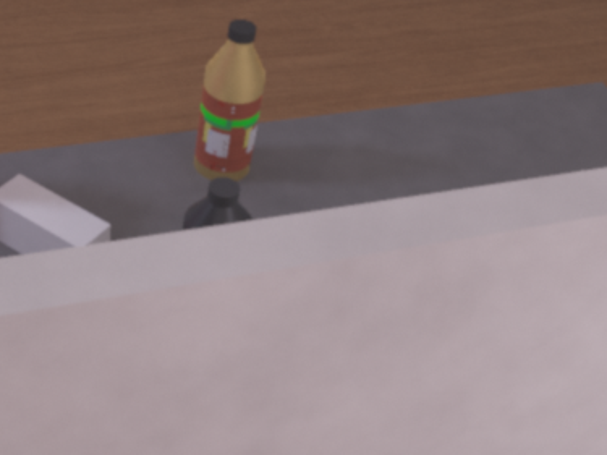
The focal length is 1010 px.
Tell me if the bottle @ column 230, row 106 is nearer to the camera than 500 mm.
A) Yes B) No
B)

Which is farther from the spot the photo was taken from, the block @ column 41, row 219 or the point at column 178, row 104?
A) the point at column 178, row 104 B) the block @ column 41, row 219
A)

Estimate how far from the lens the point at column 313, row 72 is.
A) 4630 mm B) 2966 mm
B)

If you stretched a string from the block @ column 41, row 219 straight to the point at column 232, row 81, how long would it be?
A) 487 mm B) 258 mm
B)

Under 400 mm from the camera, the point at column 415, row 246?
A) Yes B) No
A)

